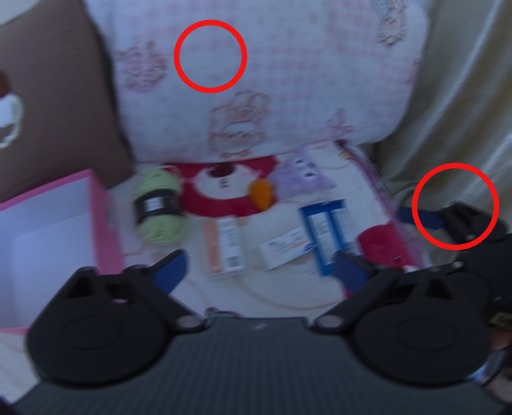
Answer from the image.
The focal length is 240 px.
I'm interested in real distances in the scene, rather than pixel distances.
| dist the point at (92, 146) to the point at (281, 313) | 40 cm. |
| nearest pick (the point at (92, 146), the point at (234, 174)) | The point at (92, 146). |
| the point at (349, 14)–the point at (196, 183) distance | 42 cm. |
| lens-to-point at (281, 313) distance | 33 cm. |
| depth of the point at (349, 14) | 30 cm. |
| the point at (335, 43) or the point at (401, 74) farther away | The point at (401, 74). |
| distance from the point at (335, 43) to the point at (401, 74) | 22 cm. |
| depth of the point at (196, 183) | 43 cm. |
